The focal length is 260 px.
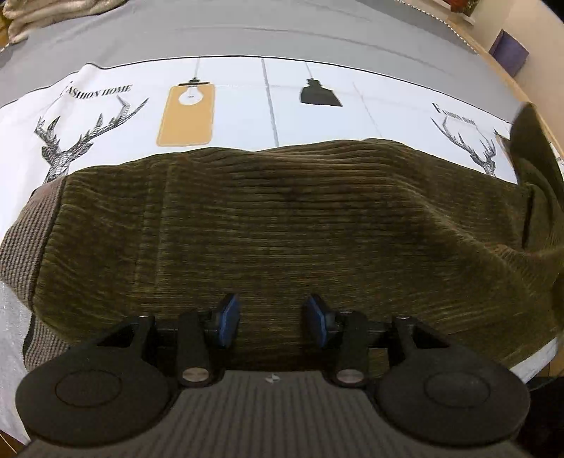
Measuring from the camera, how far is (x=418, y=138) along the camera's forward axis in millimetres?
320

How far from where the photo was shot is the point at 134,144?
243 mm

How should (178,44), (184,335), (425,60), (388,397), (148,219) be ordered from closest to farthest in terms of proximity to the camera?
(388,397)
(184,335)
(148,219)
(178,44)
(425,60)

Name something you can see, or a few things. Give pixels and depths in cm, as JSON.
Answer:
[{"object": "pants", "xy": [282, 226], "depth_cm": 16.2}, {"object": "printed sheet", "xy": [247, 95], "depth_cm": 29.3}]

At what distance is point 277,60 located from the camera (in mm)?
336

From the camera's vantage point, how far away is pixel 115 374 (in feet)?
0.174

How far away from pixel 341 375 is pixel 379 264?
4.62 inches

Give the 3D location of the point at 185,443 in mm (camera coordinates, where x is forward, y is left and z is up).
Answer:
(37, 18, -41)

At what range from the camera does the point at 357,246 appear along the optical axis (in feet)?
0.542

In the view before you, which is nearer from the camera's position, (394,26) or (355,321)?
(355,321)

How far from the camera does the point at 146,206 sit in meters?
0.160

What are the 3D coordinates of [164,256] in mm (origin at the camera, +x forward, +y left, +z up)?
(148, 67, -12)

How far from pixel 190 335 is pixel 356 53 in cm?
52.5

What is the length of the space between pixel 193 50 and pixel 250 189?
334 mm

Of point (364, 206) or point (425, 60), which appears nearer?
point (364, 206)

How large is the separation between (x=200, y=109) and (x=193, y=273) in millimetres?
217

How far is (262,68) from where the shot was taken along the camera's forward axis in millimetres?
321

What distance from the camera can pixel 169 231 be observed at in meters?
0.154
